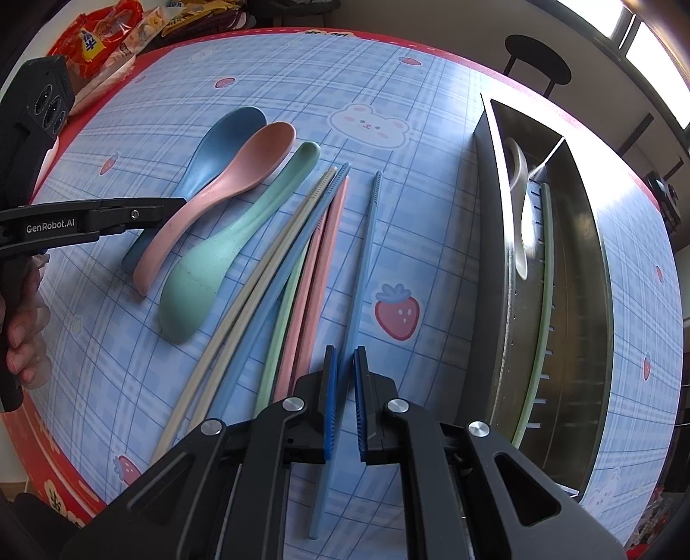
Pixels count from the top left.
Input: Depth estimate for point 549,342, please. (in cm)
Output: Approx. 13.3 cm.
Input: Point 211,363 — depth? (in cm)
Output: Approx. 12.6 cm.
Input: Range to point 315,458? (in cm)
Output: Approx. 6.7 cm.
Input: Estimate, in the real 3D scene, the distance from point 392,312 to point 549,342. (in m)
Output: Approx. 0.111 m.
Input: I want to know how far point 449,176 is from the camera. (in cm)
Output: Approx. 17.0 cm.
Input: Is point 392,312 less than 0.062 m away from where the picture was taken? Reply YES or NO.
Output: NO.
